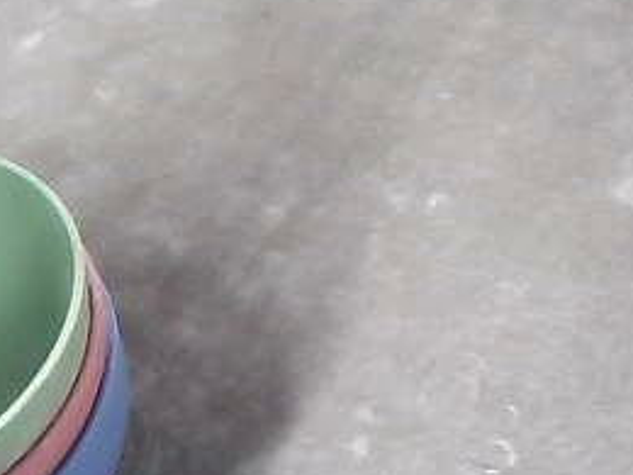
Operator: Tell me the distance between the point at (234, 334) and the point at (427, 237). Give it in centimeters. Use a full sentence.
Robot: Measured in 3D, the distance from the point at (234, 334) to the point at (427, 237) is 8.8 centimeters.
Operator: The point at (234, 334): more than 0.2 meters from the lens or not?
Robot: Yes
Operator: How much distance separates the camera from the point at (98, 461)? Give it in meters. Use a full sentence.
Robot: The point at (98, 461) lies at roughly 0.358 meters from the camera.
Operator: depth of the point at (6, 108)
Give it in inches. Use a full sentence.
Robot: The point at (6, 108) appears at a camera distance of 22.0 inches.
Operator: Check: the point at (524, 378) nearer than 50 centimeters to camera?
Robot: Yes
